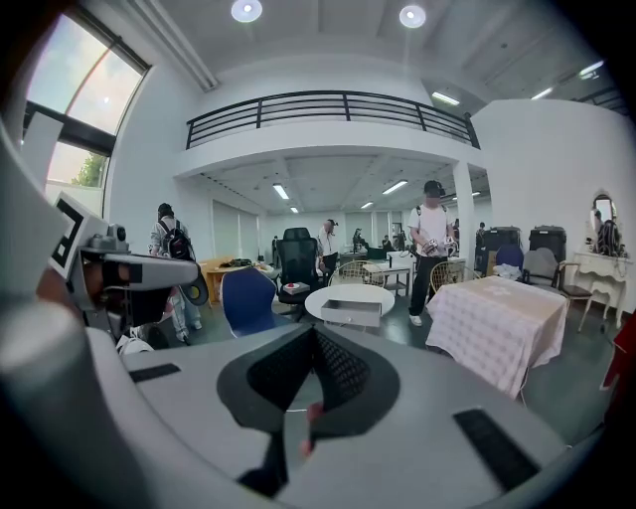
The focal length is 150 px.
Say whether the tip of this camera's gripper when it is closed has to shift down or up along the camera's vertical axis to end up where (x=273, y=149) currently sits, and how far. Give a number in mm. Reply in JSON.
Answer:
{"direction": "up", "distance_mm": 1560}

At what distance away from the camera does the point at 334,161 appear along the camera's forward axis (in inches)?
112.07

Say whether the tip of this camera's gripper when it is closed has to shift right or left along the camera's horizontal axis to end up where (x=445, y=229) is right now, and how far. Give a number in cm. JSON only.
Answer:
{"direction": "right", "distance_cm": 140.0}

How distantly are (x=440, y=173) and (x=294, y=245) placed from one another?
4.086m

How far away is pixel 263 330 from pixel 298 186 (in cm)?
416.7

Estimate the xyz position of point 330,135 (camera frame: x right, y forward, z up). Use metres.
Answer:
(0.186, 1.851, 1.703)

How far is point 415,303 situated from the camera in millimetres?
1508

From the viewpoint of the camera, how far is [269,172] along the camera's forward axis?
3.137m

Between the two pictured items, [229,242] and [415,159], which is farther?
[229,242]

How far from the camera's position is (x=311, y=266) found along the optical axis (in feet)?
6.170

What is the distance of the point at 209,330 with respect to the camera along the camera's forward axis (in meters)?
1.536

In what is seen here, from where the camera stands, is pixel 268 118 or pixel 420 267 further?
pixel 268 118

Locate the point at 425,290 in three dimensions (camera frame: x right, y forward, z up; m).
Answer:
(1.212, 1.448, -0.421)

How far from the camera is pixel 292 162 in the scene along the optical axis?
9.137 ft

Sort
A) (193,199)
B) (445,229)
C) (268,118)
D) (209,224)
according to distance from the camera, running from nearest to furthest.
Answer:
(445,229), (268,118), (193,199), (209,224)

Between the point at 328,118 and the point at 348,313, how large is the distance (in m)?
2.916

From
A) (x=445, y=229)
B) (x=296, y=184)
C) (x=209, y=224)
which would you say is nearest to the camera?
(x=445, y=229)

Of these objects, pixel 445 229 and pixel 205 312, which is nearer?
pixel 445 229

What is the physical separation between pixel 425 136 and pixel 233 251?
566.0 cm

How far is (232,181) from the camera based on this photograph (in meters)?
3.306

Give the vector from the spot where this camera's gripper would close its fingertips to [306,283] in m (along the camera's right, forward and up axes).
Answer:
(-0.130, 1.745, -0.330)

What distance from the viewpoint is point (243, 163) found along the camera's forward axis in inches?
100.94

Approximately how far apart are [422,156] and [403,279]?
87.51 inches

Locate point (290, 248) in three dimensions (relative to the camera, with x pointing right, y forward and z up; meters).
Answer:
(-0.342, 1.892, 0.066)

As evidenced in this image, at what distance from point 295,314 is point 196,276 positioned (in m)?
1.732

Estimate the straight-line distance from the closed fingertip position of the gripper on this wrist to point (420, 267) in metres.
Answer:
1.787

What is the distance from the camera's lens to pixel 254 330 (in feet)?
2.981
